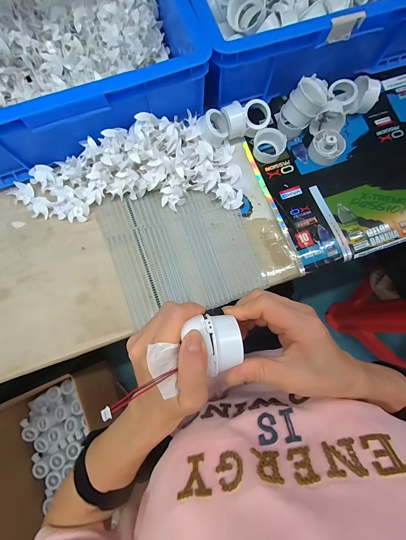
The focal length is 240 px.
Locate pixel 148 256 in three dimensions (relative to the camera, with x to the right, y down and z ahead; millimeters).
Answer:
(-88, -22, 389)

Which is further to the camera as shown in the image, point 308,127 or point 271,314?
point 308,127

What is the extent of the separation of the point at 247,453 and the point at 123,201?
38.0 cm

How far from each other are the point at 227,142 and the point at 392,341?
1.194 metres

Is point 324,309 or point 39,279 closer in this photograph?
point 39,279

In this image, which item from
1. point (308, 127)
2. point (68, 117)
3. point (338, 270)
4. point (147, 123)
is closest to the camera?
point (68, 117)

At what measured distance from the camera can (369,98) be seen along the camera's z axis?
40.4 cm

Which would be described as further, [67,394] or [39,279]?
[67,394]

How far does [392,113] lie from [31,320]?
72.1 cm

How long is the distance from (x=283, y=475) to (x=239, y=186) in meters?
0.384

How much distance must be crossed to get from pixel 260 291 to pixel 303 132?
0.364 metres

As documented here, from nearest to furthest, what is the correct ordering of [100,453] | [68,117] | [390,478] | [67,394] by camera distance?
1. [390,478]
2. [100,453]
3. [68,117]
4. [67,394]

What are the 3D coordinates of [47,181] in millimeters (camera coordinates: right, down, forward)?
(-257, -147, 399)

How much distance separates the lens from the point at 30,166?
39.5 centimetres

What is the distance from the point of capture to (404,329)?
79.5cm

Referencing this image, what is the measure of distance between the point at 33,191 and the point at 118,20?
0.319m

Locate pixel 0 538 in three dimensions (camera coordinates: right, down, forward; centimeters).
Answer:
(-58.5, 77.6, 69.7)

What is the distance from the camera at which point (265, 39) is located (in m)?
0.342

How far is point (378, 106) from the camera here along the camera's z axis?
1.442ft

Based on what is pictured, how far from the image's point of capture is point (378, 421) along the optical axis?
19.2 centimetres

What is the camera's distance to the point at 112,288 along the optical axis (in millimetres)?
381

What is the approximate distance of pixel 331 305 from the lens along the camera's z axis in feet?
3.432

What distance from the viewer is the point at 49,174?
1.304 ft
